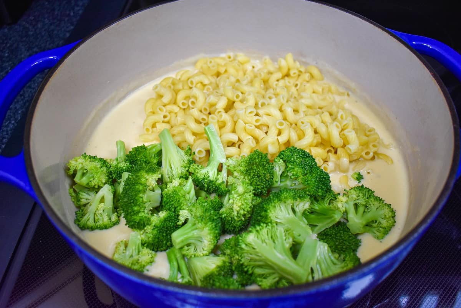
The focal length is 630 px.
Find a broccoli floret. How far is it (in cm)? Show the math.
Position in the image: (270, 256)
Endpoints: (246, 231), (294, 283)
Size in the image = sqrt((294 - 246)**2 + (283 - 231)**2) = 71 px
Actual size ~ 3.7 cm
Depth = focal length * actual size / size in the image = 630 * 3.7 / 71 = 32.8 cm
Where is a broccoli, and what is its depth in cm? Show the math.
Position in the image: (212, 170)
Endpoints: (210, 192), (212, 124)
Size in the image = sqrt((212 - 210)**2 + (192 - 124)**2) = 68 px
Actual size ~ 4.0 cm
Depth = focal length * actual size / size in the image = 630 * 4.0 / 68 = 37.1 cm
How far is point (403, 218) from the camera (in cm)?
37.6
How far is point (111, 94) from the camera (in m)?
0.449
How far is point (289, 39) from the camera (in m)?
0.462
